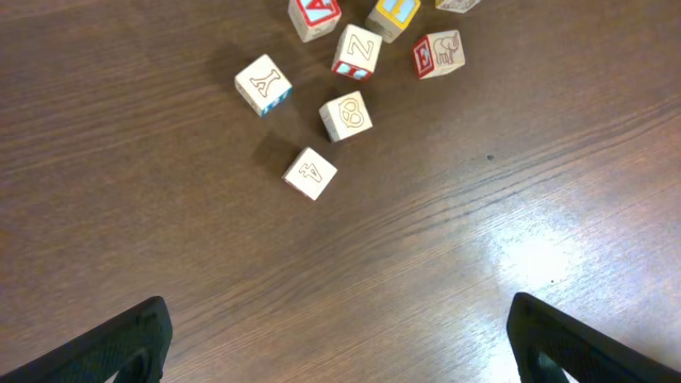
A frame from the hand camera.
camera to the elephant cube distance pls Maybe 29.0 cm.
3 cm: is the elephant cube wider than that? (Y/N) Y
